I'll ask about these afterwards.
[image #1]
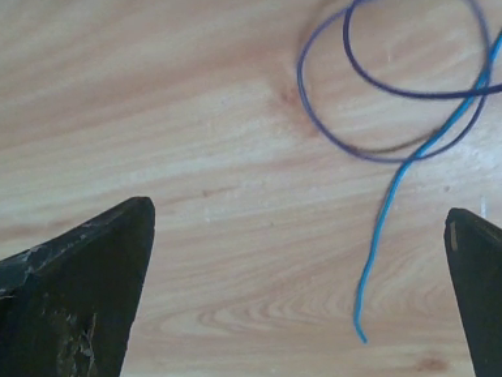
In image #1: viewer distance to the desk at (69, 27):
0.220 metres.
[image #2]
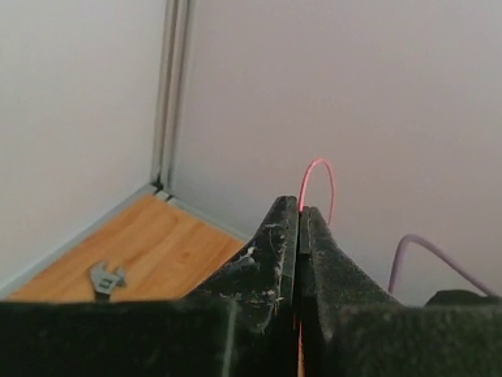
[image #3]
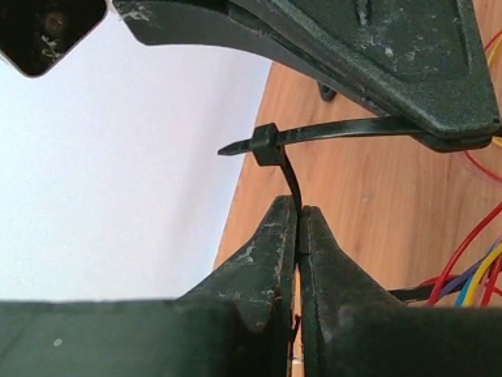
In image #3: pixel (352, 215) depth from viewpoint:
0.370 metres.
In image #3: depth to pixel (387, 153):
0.356 metres.
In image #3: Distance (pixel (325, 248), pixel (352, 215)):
0.271 metres.
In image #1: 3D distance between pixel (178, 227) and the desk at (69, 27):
0.109 metres.
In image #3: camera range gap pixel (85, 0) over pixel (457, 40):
0.085 metres.
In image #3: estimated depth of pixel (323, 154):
0.441 metres.
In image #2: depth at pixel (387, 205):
0.834 metres.
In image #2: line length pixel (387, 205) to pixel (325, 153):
0.135 metres.
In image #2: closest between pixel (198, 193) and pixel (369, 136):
Pixel (369, 136).
